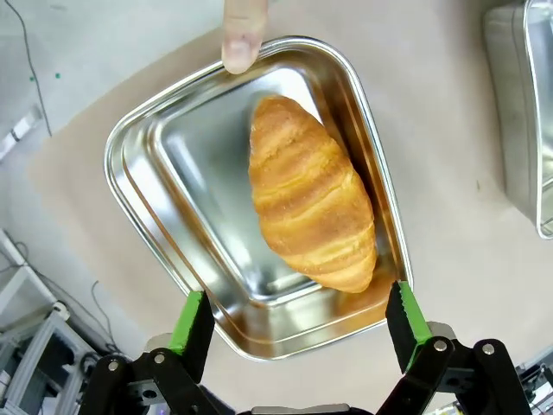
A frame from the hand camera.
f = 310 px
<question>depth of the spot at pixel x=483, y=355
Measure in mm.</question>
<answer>77 mm</answer>
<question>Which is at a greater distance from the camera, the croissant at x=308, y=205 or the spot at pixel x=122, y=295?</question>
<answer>the spot at pixel x=122, y=295</answer>
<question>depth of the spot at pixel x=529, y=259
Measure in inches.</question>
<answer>10.3 in</answer>
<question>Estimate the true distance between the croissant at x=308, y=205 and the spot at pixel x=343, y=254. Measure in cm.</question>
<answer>3.8 cm</answer>
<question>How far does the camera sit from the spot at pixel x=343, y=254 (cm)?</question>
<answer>17.8 cm</answer>
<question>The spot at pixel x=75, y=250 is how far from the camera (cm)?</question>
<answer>22.1 cm</answer>
